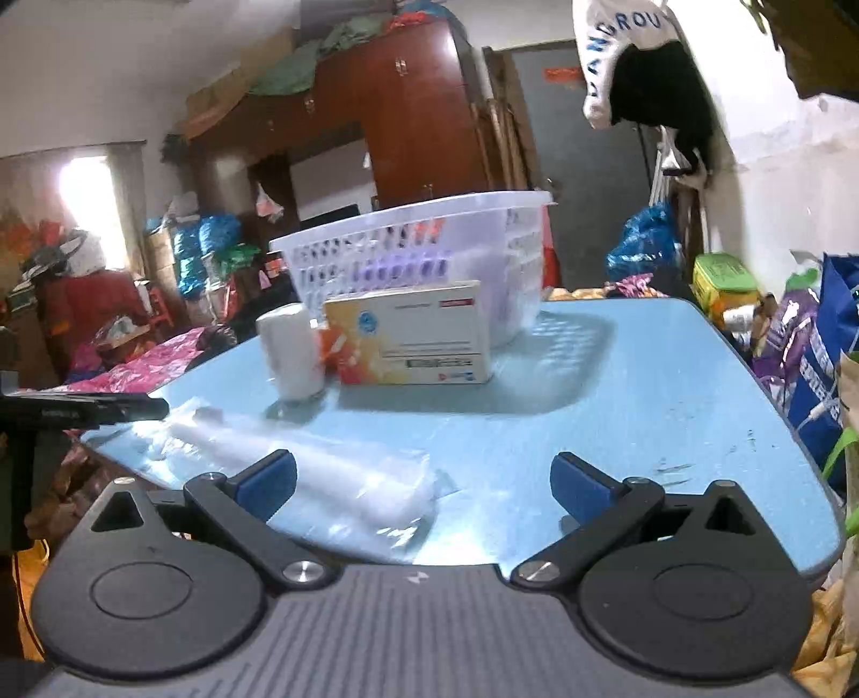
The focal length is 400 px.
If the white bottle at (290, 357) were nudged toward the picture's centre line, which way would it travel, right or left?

Right

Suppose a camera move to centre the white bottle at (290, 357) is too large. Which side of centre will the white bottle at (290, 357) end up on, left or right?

Right

